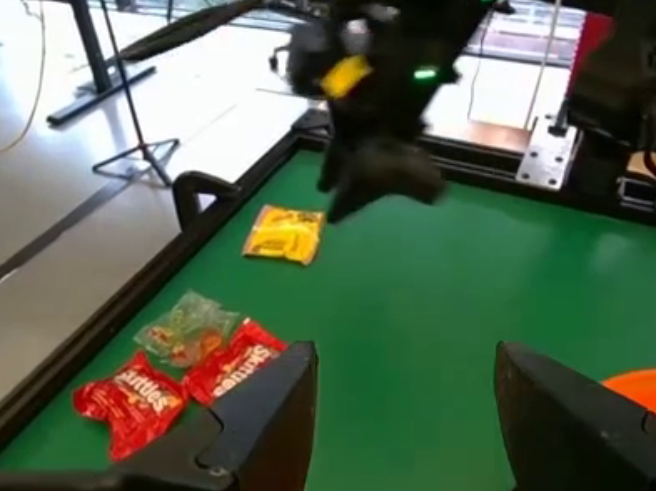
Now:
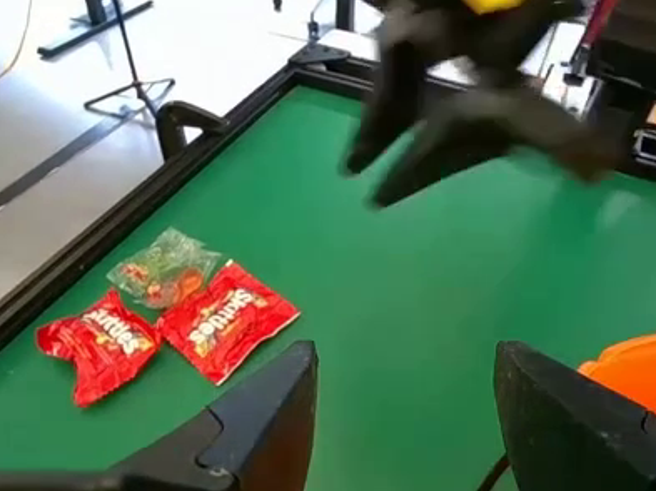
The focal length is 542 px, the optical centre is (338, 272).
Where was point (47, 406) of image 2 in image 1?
[85, 464]
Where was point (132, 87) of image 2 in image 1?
[138, 149]
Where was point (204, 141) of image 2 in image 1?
[218, 206]
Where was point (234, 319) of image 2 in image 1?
[255, 374]
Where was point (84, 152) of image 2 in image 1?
[94, 213]
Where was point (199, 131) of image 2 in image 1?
[213, 197]
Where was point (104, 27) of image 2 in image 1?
[110, 94]
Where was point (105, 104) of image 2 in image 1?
[113, 166]
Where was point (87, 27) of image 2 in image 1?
[93, 95]
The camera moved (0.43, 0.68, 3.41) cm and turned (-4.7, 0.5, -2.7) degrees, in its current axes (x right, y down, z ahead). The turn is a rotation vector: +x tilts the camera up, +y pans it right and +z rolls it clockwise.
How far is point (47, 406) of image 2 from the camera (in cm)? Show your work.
In image 1: (85, 464)
Lens distortion: small
Without the rotation = (85, 464) rotated by (4.7, -0.5, 2.7) degrees = (78, 404)
Disparity in x = 78 - 47 = 31 px
Pixels from centre = 78 - 338 = -260 px
Depth = (focal length × move right - pixels from centre × move ahead) / disparity = (542 × 0.43 - (-260) × 3.41) / 31 = (233.06 - (-886.6)) / 31 = 1119.66 / 31 = 36.1 cm
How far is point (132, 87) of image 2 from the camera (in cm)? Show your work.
In image 1: (138, 149)
Lens distortion: small
Without the rotation = (138, 149) rotated by (4.7, -0.5, 2.7) degrees = (135, 91)
Disparity in y = 91 - 87 = 4 px, too small to triangulate
Estimated depth ≈ 233.3 cm
